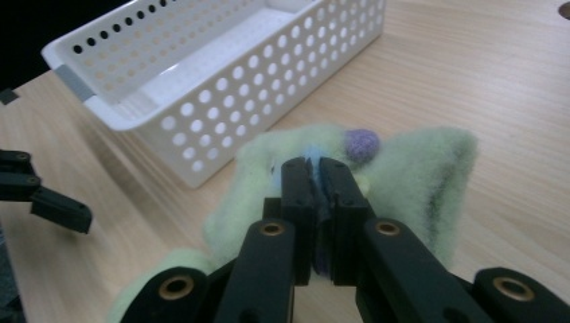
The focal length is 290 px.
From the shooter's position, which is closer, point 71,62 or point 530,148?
point 530,148

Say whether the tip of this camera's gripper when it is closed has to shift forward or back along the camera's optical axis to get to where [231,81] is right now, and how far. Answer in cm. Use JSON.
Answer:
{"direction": "forward", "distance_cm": 9.1}

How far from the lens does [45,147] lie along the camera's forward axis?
0.322 m

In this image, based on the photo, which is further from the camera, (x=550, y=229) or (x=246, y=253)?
(x=550, y=229)

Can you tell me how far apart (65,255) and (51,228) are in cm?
3.7

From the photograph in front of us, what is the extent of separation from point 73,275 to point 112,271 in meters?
0.033

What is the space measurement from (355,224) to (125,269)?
0.195 metres

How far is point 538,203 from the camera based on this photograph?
0.575ft

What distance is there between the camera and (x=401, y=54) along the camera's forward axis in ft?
0.954

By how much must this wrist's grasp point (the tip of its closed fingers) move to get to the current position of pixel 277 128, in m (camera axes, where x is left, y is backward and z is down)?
(0.014, -0.149, -0.039)

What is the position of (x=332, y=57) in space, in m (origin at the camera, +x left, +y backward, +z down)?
(-0.047, -0.278, -0.100)

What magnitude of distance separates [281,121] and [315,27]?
0.273 feet

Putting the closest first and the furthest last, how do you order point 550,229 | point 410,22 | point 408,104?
point 550,229 < point 408,104 < point 410,22

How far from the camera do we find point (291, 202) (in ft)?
0.254

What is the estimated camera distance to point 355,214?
0.075 metres

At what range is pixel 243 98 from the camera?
22.2 cm

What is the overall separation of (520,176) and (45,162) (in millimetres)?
424

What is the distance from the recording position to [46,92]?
404 millimetres

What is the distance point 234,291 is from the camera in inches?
2.03

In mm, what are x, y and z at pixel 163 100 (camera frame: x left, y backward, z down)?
(136, -328, -70)

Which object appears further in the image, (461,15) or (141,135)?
(461,15)

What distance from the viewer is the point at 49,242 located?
0.775 feet

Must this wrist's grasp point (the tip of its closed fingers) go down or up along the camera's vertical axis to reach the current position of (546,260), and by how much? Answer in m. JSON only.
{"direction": "down", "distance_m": 0.045}

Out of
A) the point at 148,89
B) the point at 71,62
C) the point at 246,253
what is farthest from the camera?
the point at 148,89

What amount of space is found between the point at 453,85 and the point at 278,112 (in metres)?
0.153

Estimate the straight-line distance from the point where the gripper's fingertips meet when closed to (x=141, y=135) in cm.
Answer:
11.8

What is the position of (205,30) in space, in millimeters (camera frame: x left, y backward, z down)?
(102, -378, -172)
